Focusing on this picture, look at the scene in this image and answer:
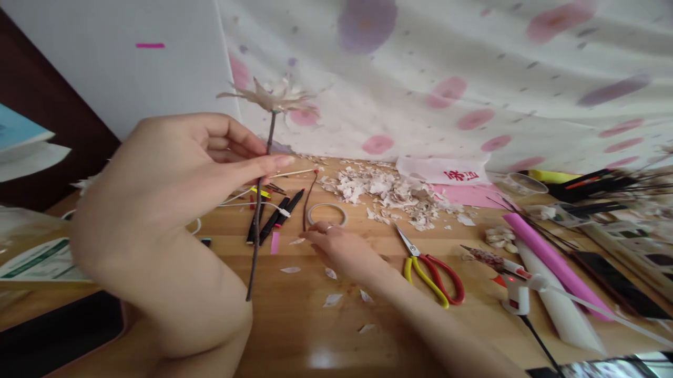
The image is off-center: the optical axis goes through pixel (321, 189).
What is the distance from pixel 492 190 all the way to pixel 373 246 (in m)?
0.55

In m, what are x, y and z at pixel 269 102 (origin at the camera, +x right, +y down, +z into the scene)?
(-0.035, -0.078, 0.112)

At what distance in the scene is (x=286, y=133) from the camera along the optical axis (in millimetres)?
470

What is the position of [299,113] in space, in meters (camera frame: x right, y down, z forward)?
(-0.056, -0.254, 0.418)

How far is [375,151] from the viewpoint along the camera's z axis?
546 millimetres

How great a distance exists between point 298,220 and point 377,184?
0.815ft

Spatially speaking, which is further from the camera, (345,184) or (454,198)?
(454,198)

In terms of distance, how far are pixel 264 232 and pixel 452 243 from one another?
1.411ft

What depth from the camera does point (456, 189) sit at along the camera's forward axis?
0.54m

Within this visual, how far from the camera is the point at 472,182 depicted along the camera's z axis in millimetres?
538

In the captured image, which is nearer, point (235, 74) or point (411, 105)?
point (235, 74)

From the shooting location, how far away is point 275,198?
0.40 m

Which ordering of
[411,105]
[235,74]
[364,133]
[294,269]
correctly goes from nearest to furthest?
[294,269], [235,74], [411,105], [364,133]

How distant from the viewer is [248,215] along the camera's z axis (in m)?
0.36

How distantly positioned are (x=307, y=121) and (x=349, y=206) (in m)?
0.31

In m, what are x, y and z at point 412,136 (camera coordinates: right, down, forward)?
(0.274, -0.214, 0.500)

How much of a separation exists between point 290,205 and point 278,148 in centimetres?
26.5

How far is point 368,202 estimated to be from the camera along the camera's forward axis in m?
0.43

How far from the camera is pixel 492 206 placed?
510 mm

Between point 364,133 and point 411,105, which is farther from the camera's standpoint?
point 364,133

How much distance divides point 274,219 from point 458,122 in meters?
0.59

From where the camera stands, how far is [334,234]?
24.4 centimetres

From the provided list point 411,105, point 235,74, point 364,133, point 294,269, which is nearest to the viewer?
point 294,269
